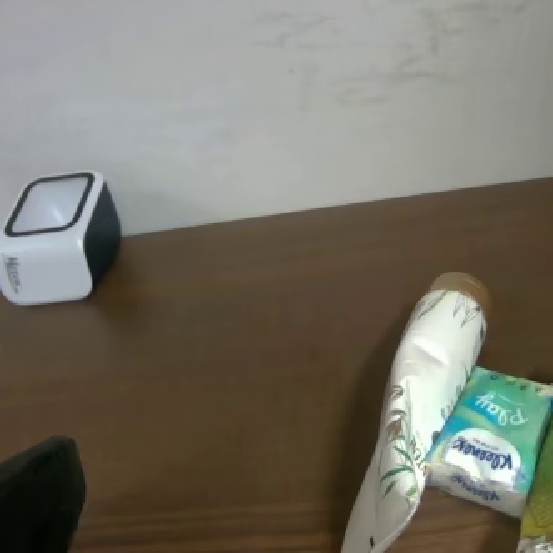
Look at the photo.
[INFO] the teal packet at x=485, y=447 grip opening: 0.045 m
